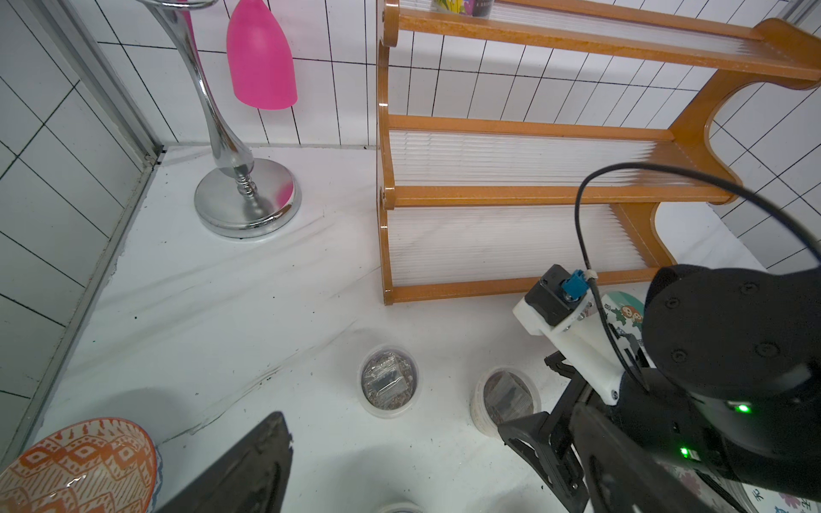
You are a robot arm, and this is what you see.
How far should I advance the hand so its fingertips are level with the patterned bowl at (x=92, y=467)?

~9.4 cm.

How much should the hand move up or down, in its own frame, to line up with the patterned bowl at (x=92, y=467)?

Down 19.3 cm.

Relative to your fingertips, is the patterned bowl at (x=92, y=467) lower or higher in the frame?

Lower.

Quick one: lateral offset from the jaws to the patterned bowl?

Left 30.6 cm.

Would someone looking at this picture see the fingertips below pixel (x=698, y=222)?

Yes.

